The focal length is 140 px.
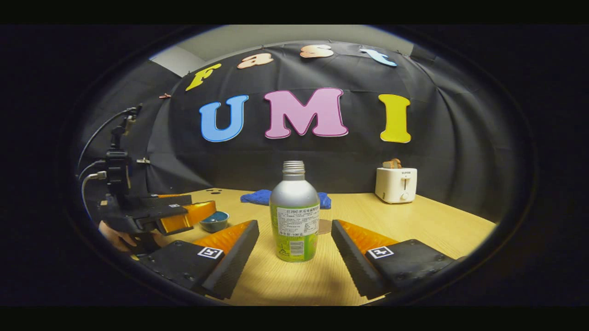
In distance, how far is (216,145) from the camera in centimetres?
62.2

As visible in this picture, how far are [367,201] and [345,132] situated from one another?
349mm

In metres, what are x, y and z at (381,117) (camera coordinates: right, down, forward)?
(0.415, -0.320, 0.506)

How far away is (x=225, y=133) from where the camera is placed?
1.892 feet

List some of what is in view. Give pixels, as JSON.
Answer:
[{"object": "water bottle", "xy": [294, 213]}]

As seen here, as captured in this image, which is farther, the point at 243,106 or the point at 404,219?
the point at 243,106

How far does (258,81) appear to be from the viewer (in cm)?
50.5

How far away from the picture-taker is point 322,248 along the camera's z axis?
0.758 ft

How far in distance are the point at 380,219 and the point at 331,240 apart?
185mm

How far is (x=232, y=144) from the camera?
0.615 meters

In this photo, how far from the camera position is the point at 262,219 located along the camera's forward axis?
1.209ft

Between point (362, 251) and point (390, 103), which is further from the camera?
point (390, 103)

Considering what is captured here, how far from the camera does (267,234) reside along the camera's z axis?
28.4cm

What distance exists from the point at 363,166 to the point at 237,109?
2.218 feet

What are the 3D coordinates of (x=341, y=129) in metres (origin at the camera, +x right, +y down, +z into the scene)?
(0.206, -0.236, 0.556)

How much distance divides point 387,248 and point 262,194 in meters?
0.538

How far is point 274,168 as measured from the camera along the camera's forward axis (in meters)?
0.647

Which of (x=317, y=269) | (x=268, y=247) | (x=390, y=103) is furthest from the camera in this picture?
(x=390, y=103)
